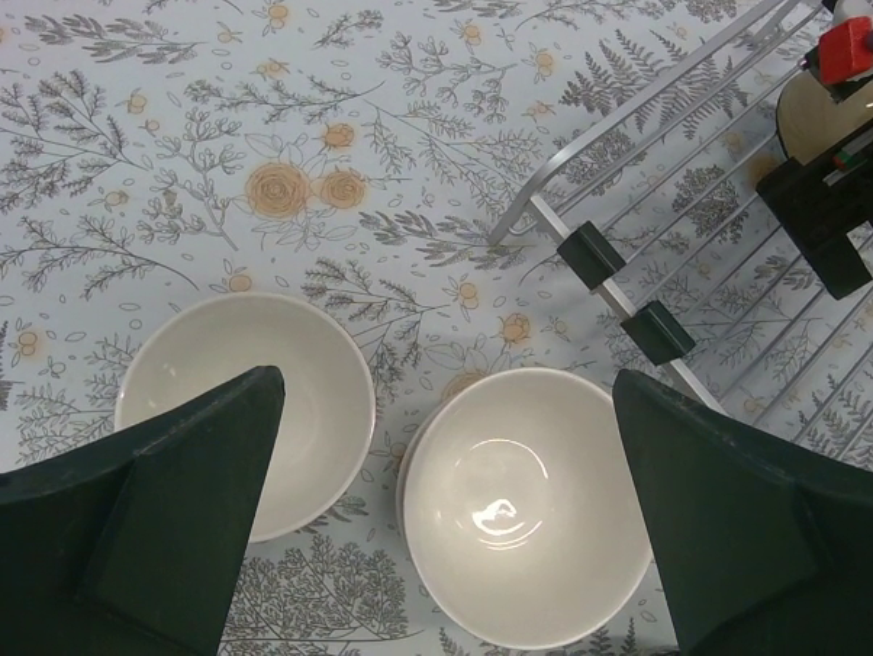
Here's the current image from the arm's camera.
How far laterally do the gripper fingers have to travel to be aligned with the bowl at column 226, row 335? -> Maybe 11.6cm to the left.
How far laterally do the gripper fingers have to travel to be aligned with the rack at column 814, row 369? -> Maybe 24.9cm to the right.
